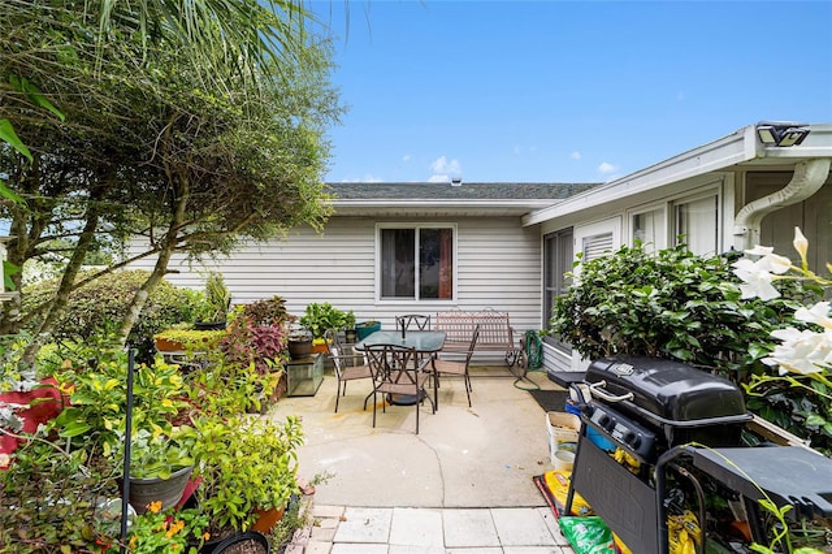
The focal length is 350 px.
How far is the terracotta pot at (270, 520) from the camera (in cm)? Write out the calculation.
Opposite edges: (251, 530), (284, 507)
Physical size: about 21.1 cm
Size in the image = sqrt((284 - 251)^2 + (530 - 507)^2) = 40 px
Distance from the camera = focal length * physical size / size in the image = 350 * 21.1 / 40 = 184.6 cm
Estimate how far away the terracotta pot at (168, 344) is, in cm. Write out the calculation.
Opposite edges: (155, 344), (184, 347)
Physical size: about 35.1 cm
Size in the image = sqrt((184 - 155)^2 + (347 - 344)^2) = 29 px
Distance from the camera = focal length * physical size / size in the image = 350 * 35.1 / 29 = 423.6 cm
